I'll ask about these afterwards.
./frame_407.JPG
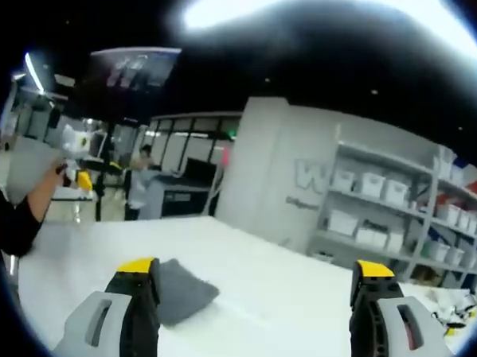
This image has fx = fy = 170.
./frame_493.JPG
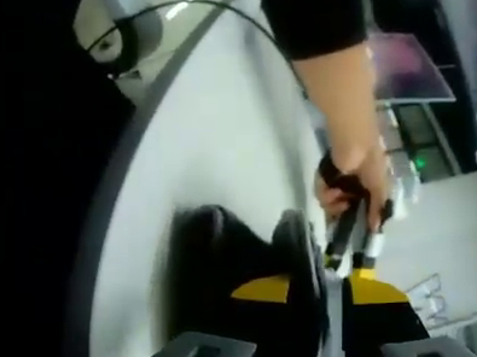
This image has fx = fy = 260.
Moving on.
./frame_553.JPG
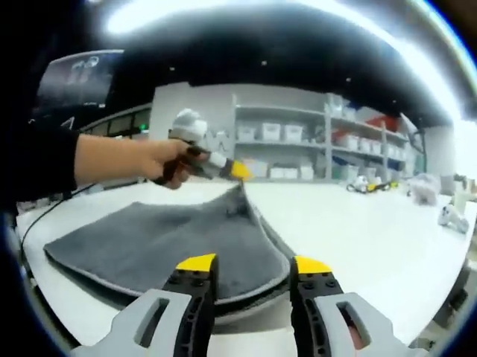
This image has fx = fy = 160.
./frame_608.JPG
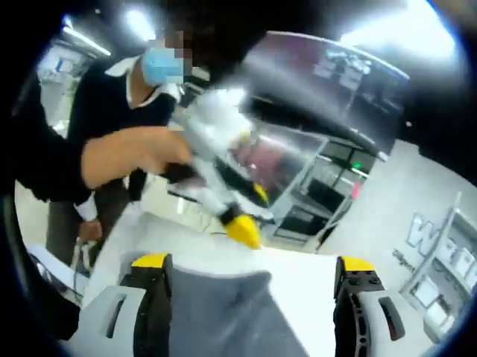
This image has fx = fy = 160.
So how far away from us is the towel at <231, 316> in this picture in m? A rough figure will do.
0.2
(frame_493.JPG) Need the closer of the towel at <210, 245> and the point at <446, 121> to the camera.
towel at <210, 245>
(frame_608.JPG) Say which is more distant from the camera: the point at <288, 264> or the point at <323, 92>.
point at <288, 264>
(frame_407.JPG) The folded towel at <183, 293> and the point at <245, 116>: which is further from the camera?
point at <245, 116>
